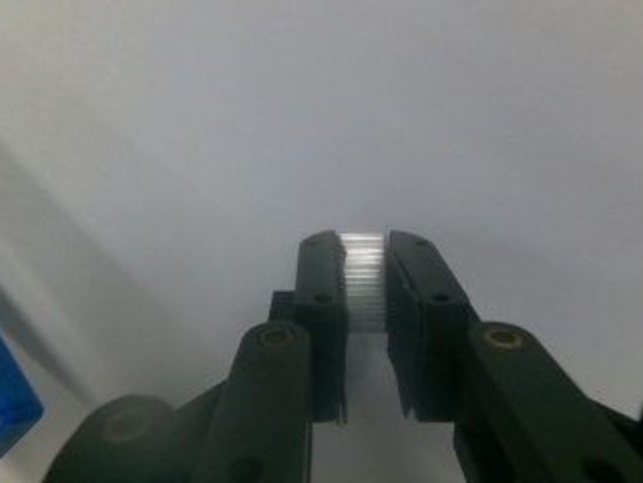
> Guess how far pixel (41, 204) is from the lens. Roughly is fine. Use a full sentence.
Along the camera's viewing axis, pixel (41, 204) is 13 cm out.
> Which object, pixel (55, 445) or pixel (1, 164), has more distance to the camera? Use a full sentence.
Comparing pixel (1, 164) and pixel (55, 445), the more distant object is pixel (1, 164).
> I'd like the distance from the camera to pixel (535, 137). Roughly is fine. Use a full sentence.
From where the picture was taken, pixel (535, 137) is about 12 cm away.
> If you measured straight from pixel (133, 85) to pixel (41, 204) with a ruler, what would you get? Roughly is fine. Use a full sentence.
Measured point to point, pixel (133, 85) and pixel (41, 204) are 5 cm apart.
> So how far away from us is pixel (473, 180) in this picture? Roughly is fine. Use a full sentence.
The distance between the lens and pixel (473, 180) is 12 cm.
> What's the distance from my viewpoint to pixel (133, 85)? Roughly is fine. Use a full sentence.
The z-distance from the camera to pixel (133, 85) is 14 cm.
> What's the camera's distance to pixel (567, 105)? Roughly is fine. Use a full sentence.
From the viewpoint of this photo, pixel (567, 105) is 13 cm away.
